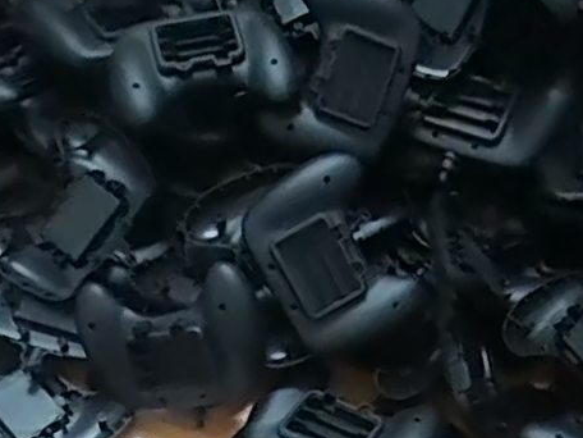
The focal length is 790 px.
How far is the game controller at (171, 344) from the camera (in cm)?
52.1
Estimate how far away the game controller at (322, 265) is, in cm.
52.6
